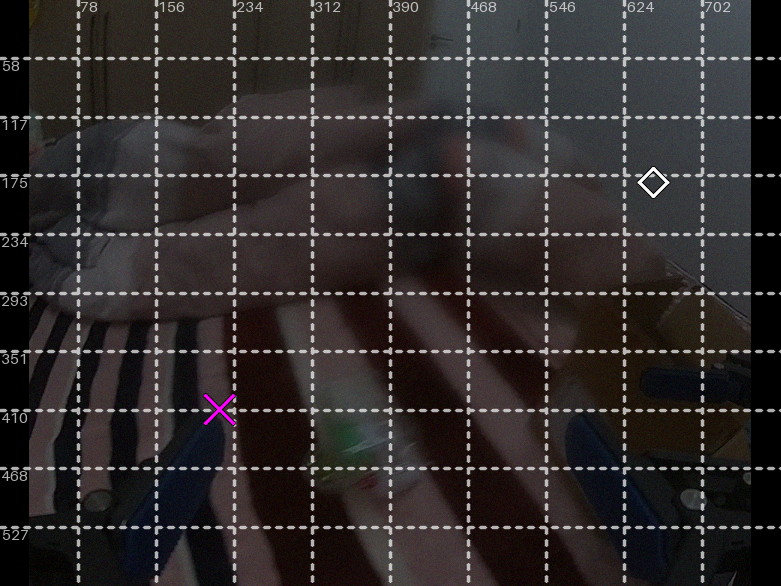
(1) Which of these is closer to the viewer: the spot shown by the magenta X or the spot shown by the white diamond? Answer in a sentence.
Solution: The spot shown by the magenta X sits closer.
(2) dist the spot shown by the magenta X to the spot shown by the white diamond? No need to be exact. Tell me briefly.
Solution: ~2.33 m
